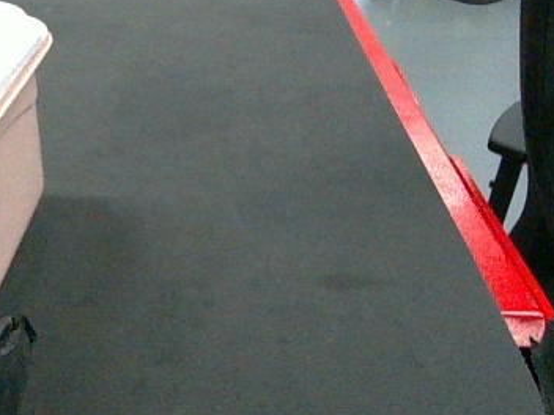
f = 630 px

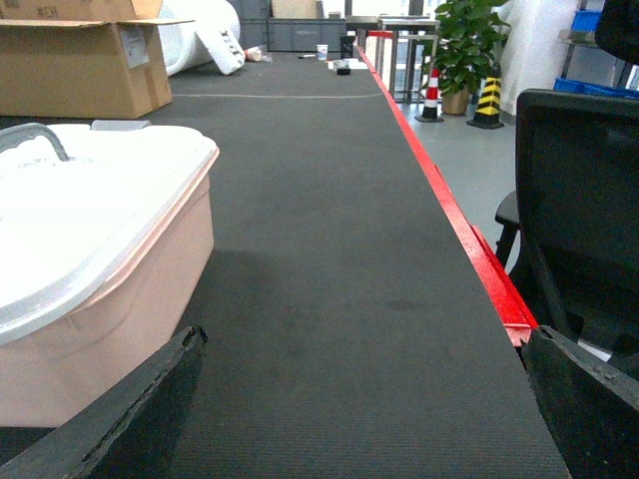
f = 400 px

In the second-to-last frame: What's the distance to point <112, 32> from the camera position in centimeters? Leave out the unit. 93.4
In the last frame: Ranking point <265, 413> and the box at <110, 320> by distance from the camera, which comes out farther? point <265, 413>
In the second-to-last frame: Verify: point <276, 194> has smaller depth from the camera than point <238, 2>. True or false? true
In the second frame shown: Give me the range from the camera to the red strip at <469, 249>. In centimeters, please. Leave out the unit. 55.3
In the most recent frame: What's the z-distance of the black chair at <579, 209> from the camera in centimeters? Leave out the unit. 73.1
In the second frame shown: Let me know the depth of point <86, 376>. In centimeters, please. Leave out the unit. 26.5
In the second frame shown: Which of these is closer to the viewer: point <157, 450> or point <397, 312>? point <157, 450>
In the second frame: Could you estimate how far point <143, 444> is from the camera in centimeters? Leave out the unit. 7.8
